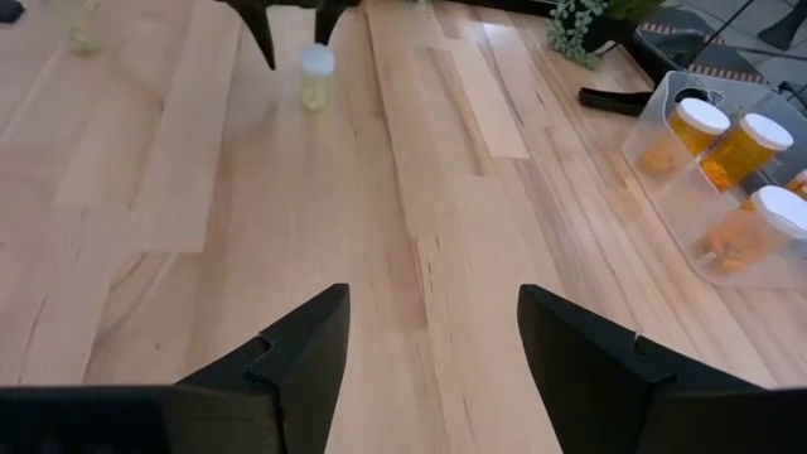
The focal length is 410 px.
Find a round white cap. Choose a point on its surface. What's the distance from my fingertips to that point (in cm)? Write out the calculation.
Where the fingertips would meet: pixel (442, 299), depth ≈ 10.9 cm
Round white cap: pixel (701, 115), depth ≈ 36.3 cm
Ahead = object depth - fingertip depth = 36.3 - 10.9 = 25.4 cm
Right of the fingertips ≈ 25.7 cm
Down from the fingertips ≈ -12.1 cm
Straight-line distance = √(ahead² + right² + down²) = √(25.4² + 25.7² + (-12.1)²) = 38.1 cm
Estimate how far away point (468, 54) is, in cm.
48.3
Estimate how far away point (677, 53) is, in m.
0.566
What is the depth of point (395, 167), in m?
0.342
